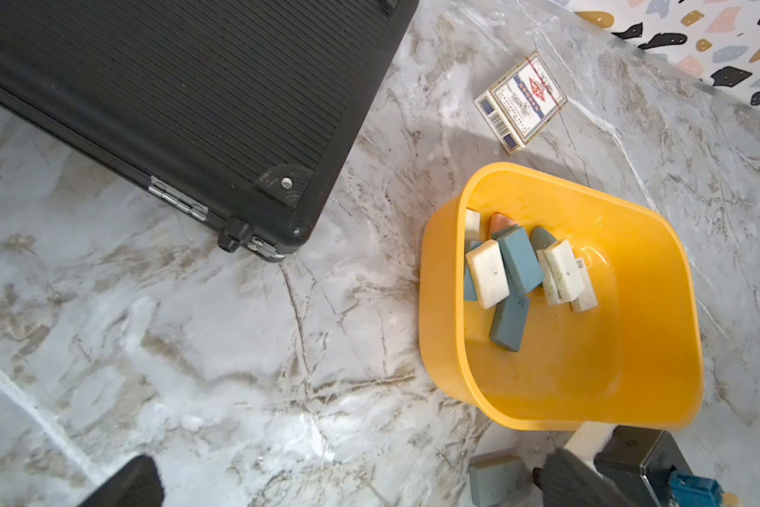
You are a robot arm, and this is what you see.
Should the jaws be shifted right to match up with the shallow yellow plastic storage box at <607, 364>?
Yes.
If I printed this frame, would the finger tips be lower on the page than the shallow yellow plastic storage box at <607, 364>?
Yes.
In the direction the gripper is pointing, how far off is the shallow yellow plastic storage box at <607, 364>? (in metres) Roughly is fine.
Approx. 0.21 m.
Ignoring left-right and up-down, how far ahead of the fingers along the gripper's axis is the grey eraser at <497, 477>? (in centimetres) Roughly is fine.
Approx. 13 cm.
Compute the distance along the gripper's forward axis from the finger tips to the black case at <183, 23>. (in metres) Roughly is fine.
Approx. 0.17 m.
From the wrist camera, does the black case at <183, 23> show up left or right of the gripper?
Left.
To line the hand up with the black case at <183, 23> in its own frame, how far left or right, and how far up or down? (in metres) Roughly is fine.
0.09 m to the left and 0.09 m up.
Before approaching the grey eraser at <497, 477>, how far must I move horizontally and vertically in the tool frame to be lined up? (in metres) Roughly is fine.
0.11 m to the right and 0.18 m down.
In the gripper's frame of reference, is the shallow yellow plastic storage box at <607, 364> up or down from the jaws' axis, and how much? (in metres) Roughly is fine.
0.16 m down.
